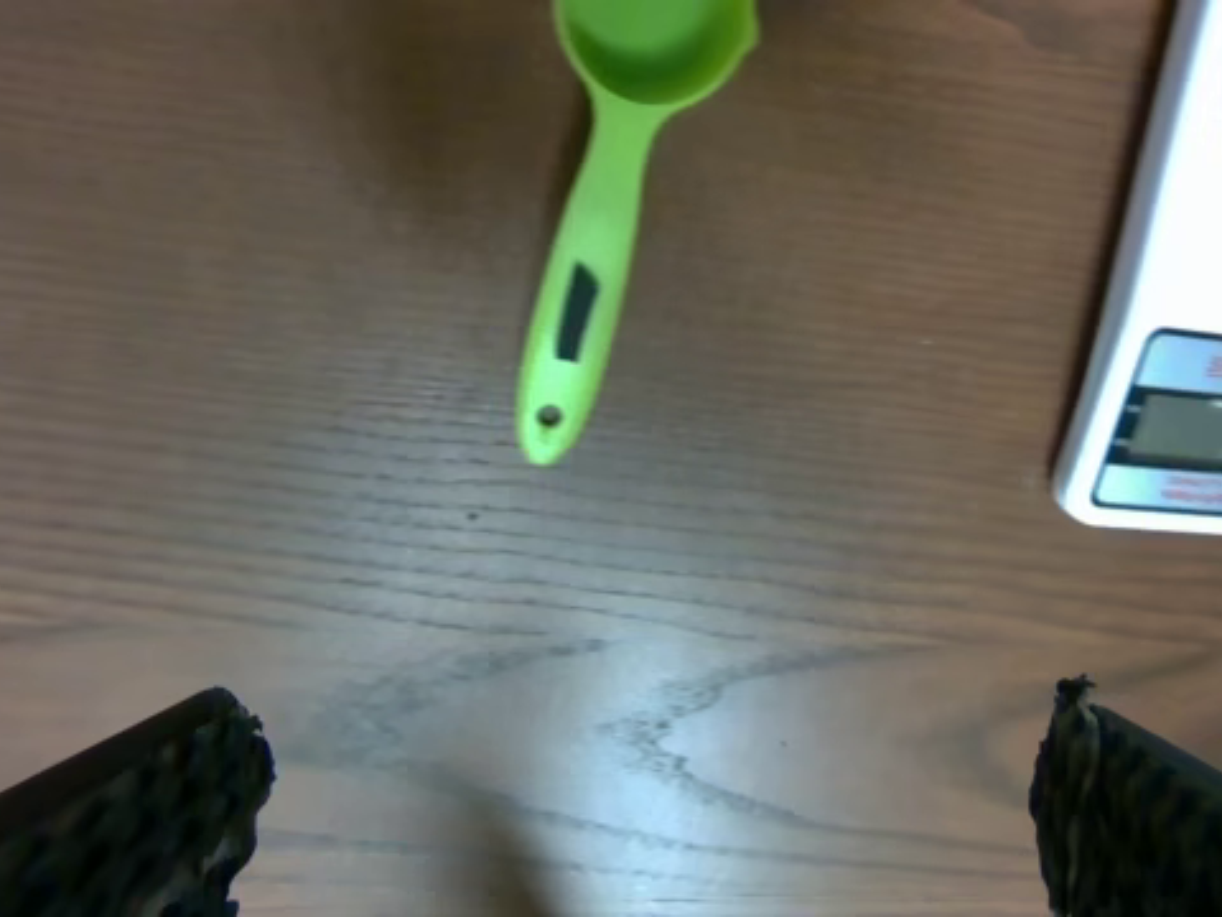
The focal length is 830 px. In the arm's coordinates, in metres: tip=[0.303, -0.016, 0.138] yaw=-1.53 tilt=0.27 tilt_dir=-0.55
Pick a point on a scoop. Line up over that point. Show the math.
Scoop: at (655, 49)
Where the gripper would land: (575, 460)
Error right in the picture ≈ 0.018 m
Error up in the picture ≈ 0.104 m
Picture right, in the arm's axes = (cos(yaw), sin(yaw)) = (cos(-1.53), sin(-1.53)) = (0.041, -0.999)
Picture up, in the arm's axes = (-sin(yaw), cos(yaw)) = (0.999, 0.041)
Move = error right * picture right + error up * picture up = 0.018 * (0.041, -0.999) + 0.104 * (0.999, 0.041) = (0.105, -0.014) m
Goal = tip + move = (0.303, -0.016) + (0.105, -0.014) = (0.408, -0.030) m
Length of the move = sqrt(0.105^2 + (-0.014)^2) = 0.106 m
Lined up before the move (within 0.02 m)? 0.106 >= 0.02, so no
